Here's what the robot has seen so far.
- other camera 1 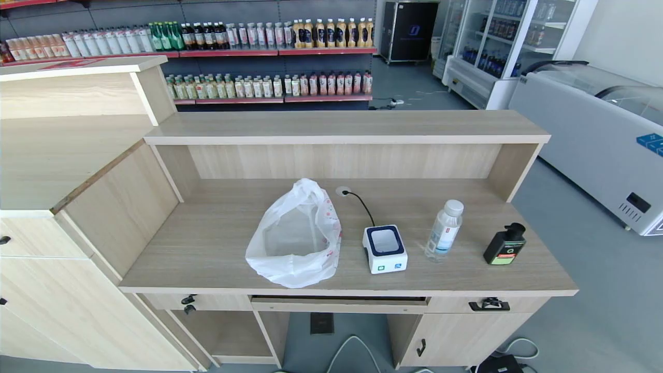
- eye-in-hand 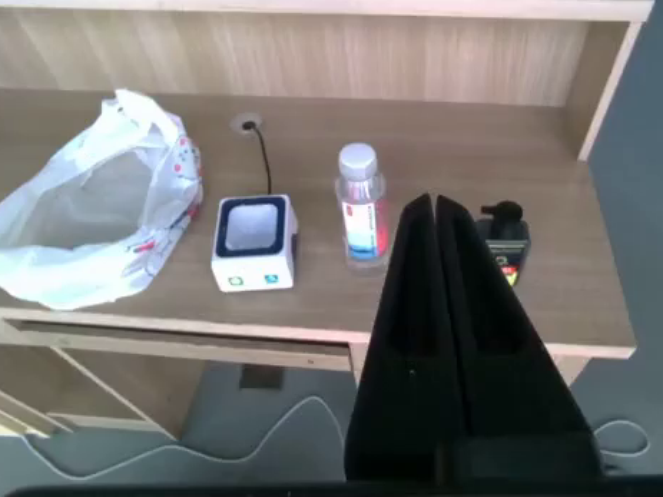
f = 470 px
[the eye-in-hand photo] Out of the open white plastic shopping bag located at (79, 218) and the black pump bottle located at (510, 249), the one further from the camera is the open white plastic shopping bag.
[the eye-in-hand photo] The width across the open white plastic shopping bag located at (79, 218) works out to 12.1 inches.
